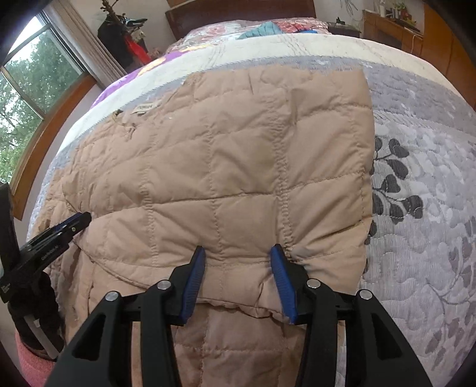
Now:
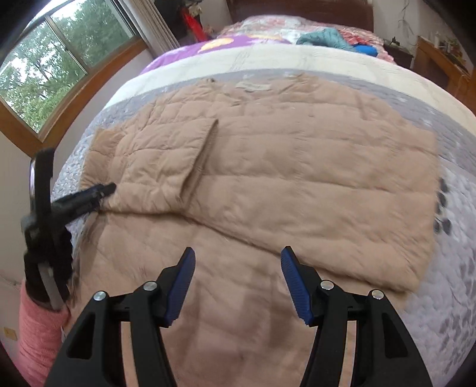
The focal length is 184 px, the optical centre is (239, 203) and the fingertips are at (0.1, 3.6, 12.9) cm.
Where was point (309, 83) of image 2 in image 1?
[193, 82]
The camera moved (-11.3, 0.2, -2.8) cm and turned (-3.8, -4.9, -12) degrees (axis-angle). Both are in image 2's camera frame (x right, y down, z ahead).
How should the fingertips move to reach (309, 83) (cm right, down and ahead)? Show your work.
Same point in image 1: (193, 82)
Lens distortion: too large to triangulate
Estimated depth ≈ 22.2 cm
Right of the camera ≈ 10.7 cm
Down from the camera ≈ -18.5 cm
From the fingertips = (right, down, depth) − fingertips = (10.7, -18.5, 22.2) − (0.1, 3.6, 12.9) = (10.6, -22.1, 9.3) cm
Is that point where the fingertips would close? no
